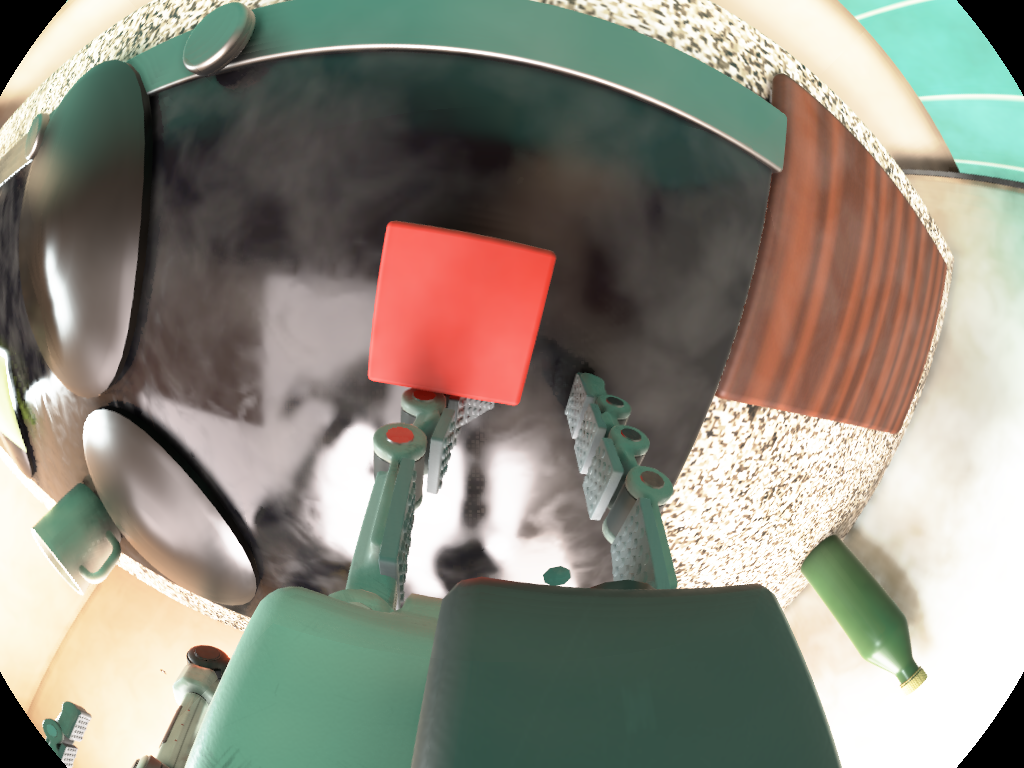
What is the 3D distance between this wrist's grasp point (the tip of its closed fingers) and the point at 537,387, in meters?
0.019

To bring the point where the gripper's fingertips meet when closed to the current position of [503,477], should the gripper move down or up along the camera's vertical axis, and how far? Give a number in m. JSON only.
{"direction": "down", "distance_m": 0.042}

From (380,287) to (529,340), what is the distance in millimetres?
47

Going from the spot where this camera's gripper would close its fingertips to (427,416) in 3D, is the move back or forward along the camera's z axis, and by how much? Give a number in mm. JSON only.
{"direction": "back", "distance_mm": 44}

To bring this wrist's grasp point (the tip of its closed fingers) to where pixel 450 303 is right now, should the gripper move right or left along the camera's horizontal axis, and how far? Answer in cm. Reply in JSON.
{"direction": "left", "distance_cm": 2.4}

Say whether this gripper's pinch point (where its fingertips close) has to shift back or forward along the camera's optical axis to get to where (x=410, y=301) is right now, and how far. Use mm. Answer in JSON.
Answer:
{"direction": "back", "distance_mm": 52}

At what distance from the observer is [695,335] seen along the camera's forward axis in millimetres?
163

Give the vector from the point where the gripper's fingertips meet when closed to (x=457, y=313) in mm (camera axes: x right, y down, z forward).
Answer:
(-22, -28, -49)

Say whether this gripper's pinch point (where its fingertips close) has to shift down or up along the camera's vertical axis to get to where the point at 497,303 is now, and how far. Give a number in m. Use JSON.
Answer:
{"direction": "up", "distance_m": 0.031}

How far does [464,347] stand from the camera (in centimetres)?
10.4

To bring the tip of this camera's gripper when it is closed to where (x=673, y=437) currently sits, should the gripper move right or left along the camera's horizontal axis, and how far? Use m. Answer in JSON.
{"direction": "right", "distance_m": 0.086}

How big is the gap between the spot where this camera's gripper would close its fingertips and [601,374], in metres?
0.043

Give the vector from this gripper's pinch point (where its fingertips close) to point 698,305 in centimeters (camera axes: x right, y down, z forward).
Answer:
(8.7, -4.7, 0.7)

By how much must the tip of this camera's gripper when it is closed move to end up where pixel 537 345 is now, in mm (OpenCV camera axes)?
(6, -25, 9)

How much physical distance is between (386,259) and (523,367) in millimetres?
52

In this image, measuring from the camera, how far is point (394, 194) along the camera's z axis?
0.127m

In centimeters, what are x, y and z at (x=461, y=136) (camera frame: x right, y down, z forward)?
(-2.1, -10.2, 12.0)

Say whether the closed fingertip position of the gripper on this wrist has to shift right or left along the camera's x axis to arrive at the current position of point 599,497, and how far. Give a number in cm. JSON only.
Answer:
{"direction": "right", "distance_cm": 2.1}

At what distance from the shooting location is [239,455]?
16.8 centimetres

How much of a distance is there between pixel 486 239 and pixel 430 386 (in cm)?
4.7
